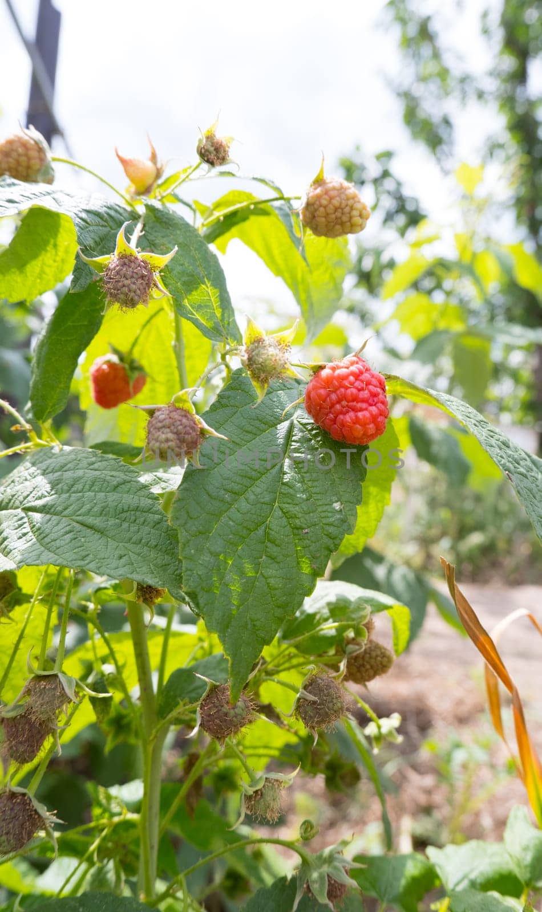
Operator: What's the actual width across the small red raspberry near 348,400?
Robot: 2.0 cm.
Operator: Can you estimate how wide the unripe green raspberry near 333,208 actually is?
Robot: 1.5 cm.
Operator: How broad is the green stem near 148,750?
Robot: 0.5 cm.
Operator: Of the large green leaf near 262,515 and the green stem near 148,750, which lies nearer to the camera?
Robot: The large green leaf.
